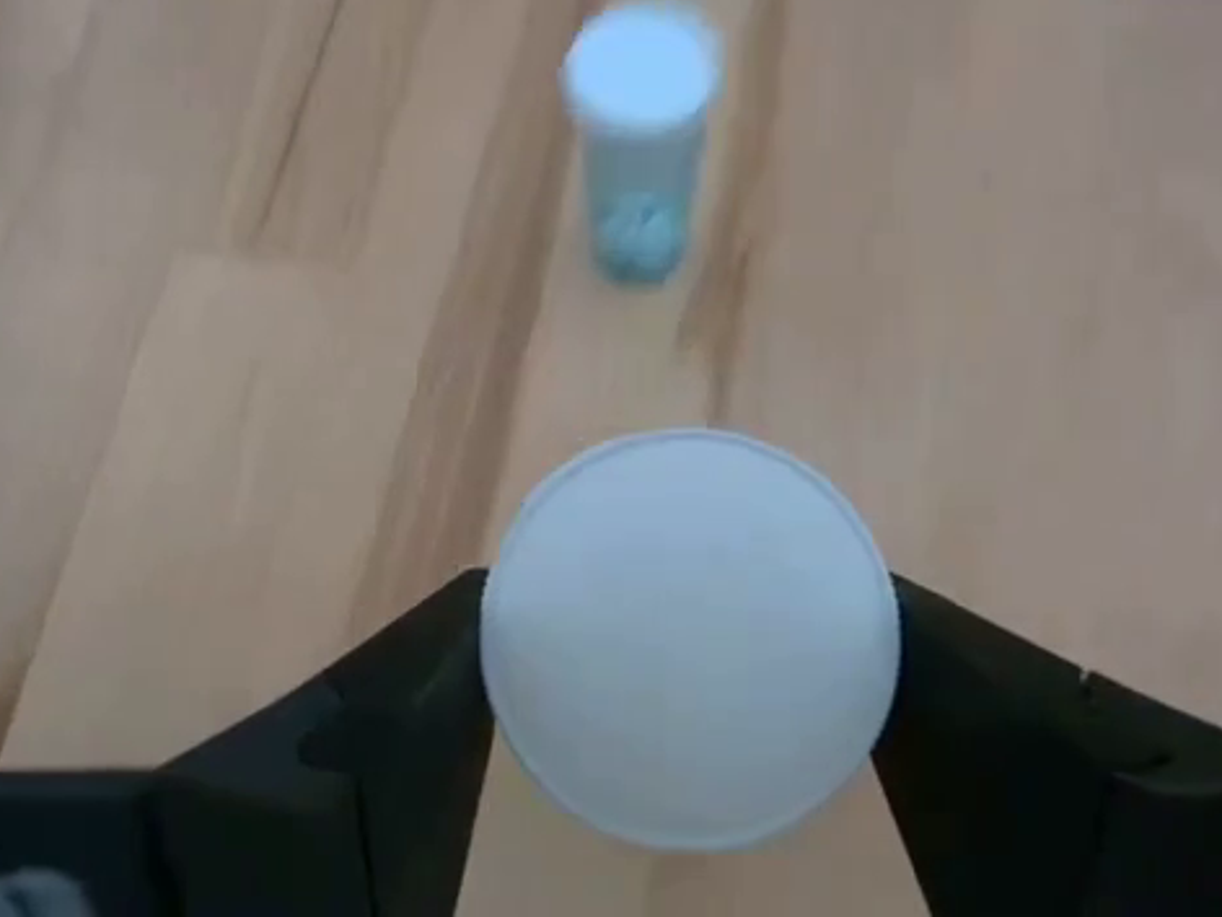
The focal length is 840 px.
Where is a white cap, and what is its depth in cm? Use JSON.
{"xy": [689, 633], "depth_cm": 9.0}
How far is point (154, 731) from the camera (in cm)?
17.7
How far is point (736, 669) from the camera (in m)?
0.089
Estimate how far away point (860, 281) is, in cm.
19.7
